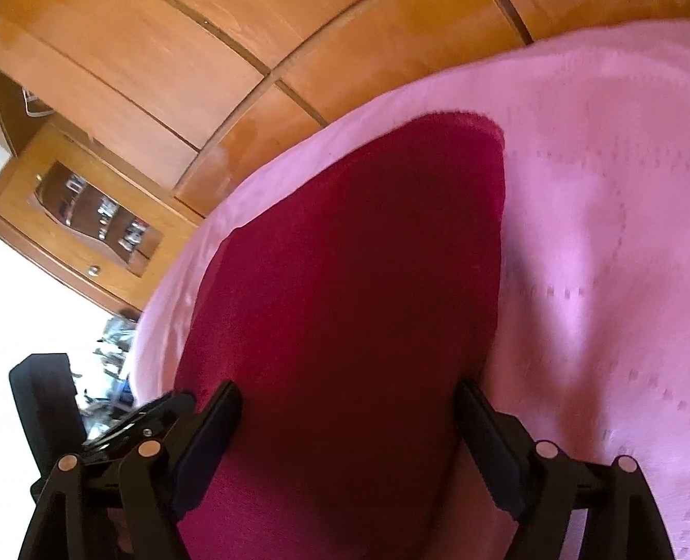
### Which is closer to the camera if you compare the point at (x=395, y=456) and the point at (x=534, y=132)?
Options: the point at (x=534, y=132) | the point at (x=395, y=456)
the point at (x=395, y=456)

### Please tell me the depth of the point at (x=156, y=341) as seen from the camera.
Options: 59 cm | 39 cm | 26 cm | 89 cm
59 cm

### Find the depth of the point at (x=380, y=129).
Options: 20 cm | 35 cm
35 cm

